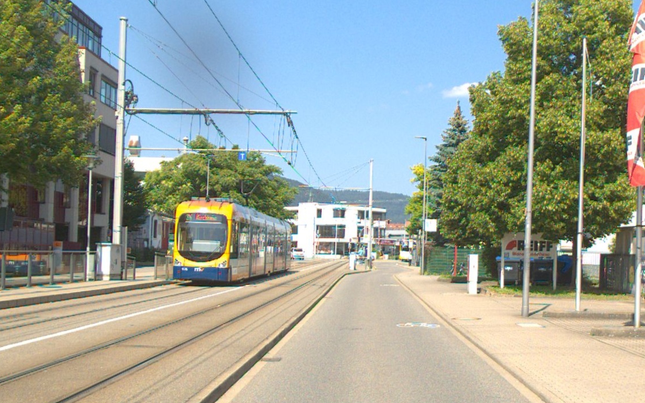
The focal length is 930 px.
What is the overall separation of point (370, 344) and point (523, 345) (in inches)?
100

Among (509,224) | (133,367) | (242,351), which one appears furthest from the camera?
(509,224)

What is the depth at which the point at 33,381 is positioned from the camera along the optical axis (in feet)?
31.9

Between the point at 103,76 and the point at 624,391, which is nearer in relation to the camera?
the point at 624,391

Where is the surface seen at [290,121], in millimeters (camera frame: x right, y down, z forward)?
(-1263, -3081, 37946)

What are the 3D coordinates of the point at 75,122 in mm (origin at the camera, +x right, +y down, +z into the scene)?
(-9931, -3003, 38124)

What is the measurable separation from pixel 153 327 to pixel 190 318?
6.89 feet

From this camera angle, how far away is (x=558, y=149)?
36.1 metres

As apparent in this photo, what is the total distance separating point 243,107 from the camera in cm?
3738

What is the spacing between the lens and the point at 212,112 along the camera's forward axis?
37474 mm

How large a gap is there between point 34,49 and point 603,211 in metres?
22.8

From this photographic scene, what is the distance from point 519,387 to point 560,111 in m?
24.6

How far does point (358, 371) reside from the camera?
1185cm

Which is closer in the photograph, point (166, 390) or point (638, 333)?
point (166, 390)

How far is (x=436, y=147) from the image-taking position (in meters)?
72.7

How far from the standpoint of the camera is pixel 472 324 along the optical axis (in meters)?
19.8

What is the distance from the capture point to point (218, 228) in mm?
38582

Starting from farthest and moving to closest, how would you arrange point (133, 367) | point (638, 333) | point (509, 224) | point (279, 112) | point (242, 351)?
point (279, 112)
point (509, 224)
point (638, 333)
point (242, 351)
point (133, 367)

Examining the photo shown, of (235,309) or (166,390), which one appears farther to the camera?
(235,309)

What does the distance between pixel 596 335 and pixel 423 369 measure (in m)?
6.18

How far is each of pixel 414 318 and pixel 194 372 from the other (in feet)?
39.8

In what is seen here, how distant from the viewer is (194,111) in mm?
37524

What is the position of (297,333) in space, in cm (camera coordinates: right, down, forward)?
(-47, 243, 1786)
